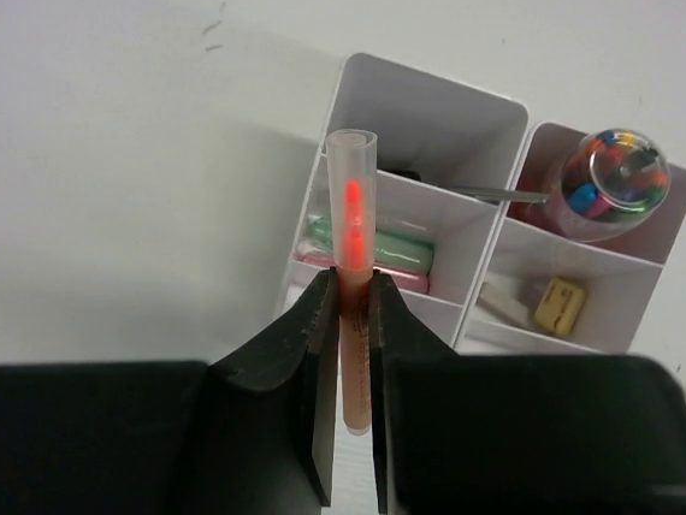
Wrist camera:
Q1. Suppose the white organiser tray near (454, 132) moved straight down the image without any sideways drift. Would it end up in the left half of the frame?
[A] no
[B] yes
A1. A

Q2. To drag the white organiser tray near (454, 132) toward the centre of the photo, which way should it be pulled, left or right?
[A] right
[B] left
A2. B

